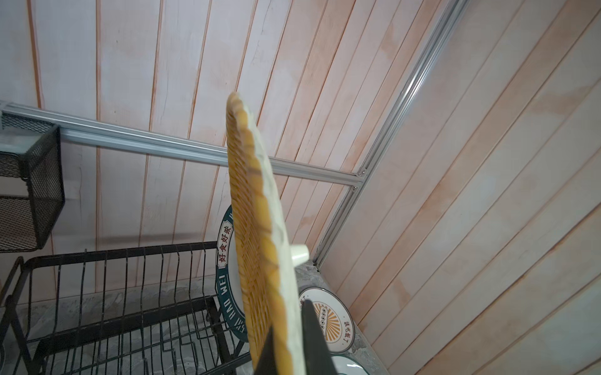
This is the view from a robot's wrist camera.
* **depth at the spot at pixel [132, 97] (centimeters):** 37.4
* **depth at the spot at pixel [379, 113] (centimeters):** 66.5
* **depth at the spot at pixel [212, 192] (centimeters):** 53.9
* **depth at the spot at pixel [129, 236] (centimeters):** 48.7
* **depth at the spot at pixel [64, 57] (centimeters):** 31.3
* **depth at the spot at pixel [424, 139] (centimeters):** 62.3
